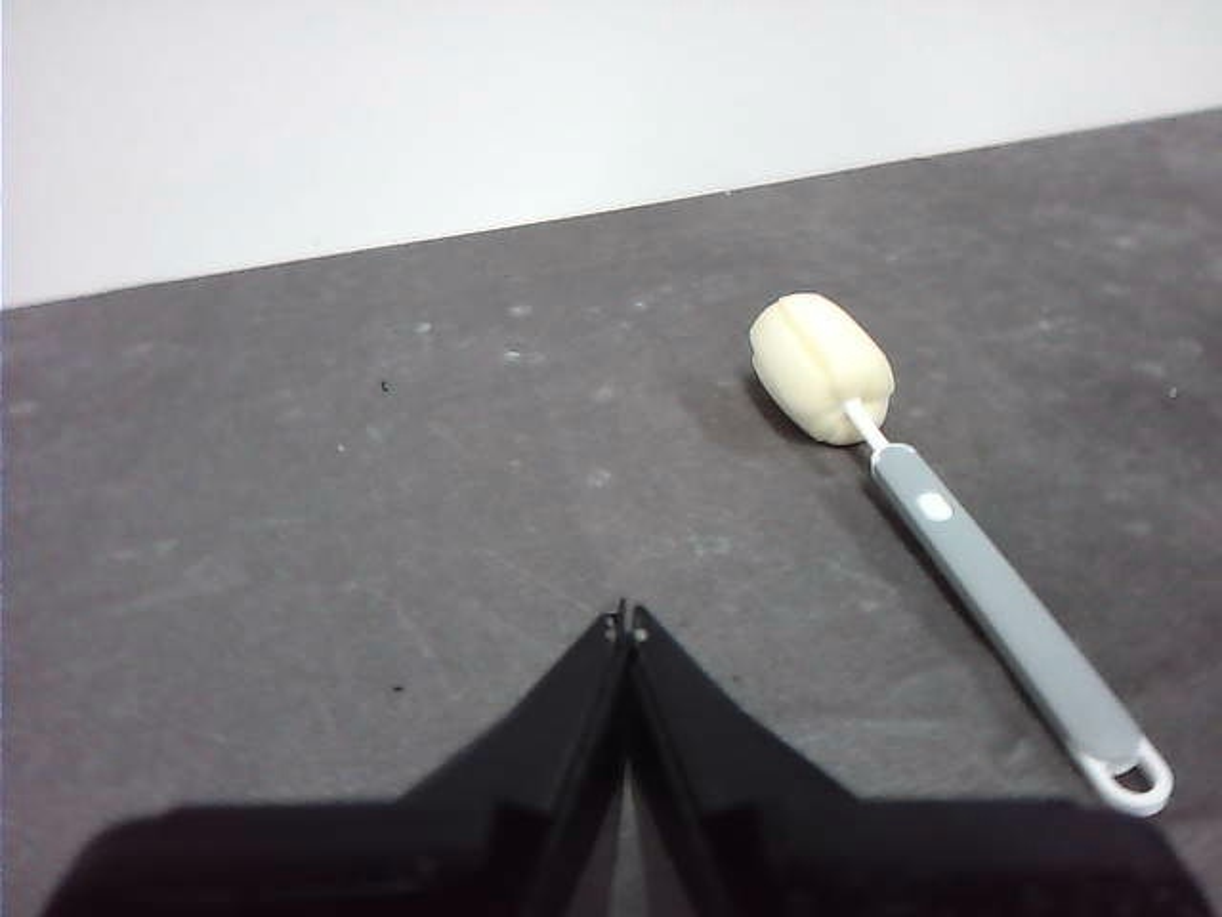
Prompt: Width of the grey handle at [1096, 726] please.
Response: Somewhere near 1.9 cm.

